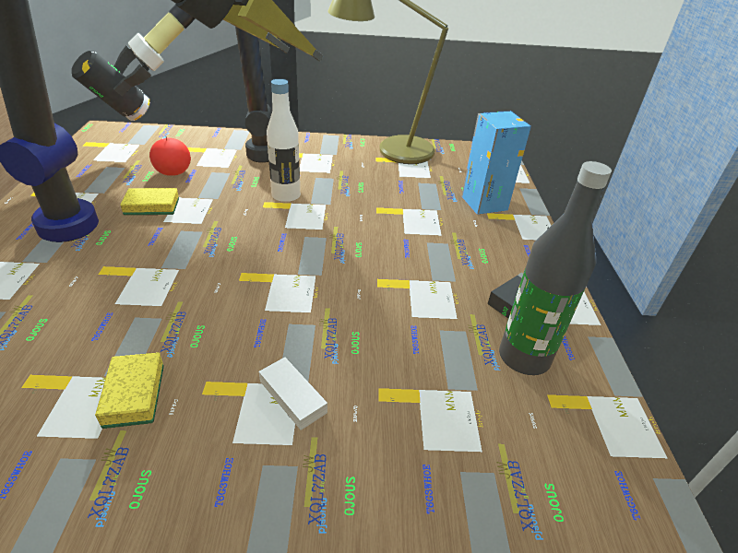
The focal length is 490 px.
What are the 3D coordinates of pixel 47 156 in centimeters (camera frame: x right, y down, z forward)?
(-50.9, -19.0, 78.2)

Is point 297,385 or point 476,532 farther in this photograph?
point 297,385

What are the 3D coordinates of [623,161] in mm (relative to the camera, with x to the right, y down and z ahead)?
(1085, -490, 2111)

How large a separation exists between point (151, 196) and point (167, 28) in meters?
0.36

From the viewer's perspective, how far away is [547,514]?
0.54m

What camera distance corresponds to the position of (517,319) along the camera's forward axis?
25.96 inches

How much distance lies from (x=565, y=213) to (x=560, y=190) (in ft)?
7.50

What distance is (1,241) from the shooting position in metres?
0.86

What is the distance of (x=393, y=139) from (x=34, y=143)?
0.76 m

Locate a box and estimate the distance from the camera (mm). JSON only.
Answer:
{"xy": [494, 161], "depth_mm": 944}

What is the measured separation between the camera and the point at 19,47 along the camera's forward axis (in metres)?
0.68

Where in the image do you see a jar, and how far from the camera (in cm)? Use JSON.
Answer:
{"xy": [105, 83], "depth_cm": 99.8}

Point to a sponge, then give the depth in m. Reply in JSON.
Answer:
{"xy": [149, 201], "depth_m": 0.940}

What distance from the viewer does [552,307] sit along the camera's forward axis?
61.2cm

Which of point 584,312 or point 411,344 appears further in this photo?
point 584,312

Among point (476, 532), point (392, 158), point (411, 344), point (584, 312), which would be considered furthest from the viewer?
point (392, 158)

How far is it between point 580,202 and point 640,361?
1.44 meters

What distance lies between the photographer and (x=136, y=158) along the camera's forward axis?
1119 mm

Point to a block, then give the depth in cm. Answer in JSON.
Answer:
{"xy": [293, 393], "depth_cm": 62.3}

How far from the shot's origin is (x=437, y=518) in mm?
533

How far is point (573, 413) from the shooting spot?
64.8 cm
